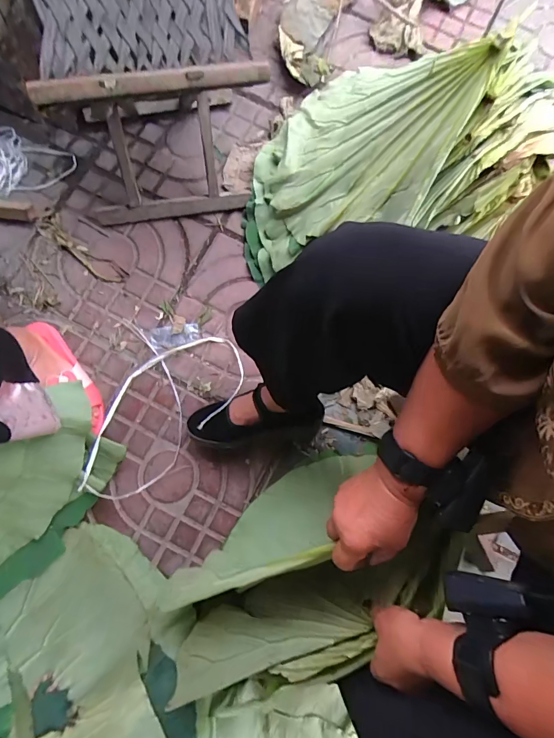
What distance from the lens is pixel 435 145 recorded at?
1.651 ft

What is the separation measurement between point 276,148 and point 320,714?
0.997 metres

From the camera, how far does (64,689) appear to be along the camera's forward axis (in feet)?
1.914

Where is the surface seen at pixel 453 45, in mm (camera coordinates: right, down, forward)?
(420, -779, 899)

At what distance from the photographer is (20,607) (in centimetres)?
61.5

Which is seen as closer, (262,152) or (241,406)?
(241,406)

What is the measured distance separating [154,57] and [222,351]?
457mm

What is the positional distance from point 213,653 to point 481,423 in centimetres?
49.6

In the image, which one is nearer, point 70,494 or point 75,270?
point 70,494

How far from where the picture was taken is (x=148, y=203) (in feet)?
2.511

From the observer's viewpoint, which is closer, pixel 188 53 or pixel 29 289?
pixel 188 53

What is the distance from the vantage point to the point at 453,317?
0.289m

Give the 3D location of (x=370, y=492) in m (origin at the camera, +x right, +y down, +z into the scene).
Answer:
(0.092, 0.122, 0.385)

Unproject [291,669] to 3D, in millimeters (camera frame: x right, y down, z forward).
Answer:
(16, 364, 472)

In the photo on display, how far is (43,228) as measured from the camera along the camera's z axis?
0.734m

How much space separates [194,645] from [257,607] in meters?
0.103

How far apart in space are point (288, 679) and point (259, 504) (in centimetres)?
25.3

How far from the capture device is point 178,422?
699 mm

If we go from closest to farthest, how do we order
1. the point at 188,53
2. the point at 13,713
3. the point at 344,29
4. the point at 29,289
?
the point at 188,53 → the point at 13,713 → the point at 29,289 → the point at 344,29

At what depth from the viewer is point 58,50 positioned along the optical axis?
47.2 cm

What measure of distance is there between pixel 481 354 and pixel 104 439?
0.574 m

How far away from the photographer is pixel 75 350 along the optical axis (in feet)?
2.322

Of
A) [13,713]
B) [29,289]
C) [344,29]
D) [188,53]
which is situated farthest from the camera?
[344,29]
